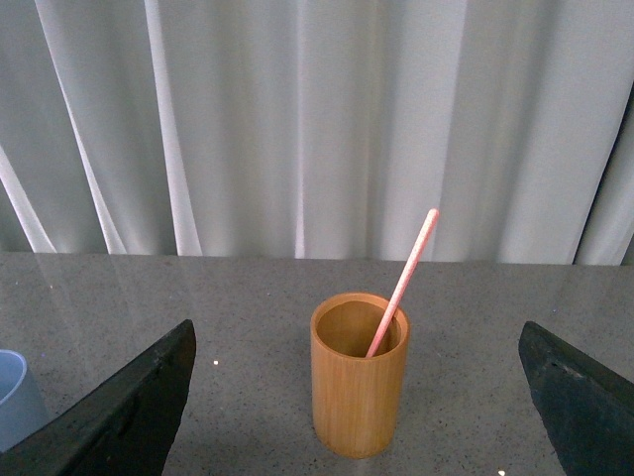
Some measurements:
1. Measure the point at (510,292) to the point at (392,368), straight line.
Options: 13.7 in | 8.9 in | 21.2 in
13.7 in
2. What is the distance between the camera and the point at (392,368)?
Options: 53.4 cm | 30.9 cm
30.9 cm
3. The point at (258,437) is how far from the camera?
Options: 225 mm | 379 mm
379 mm
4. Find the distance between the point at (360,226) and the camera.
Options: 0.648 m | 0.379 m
0.648 m
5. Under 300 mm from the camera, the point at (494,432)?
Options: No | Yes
No
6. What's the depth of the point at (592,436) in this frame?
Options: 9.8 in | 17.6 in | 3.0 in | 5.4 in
3.0 in
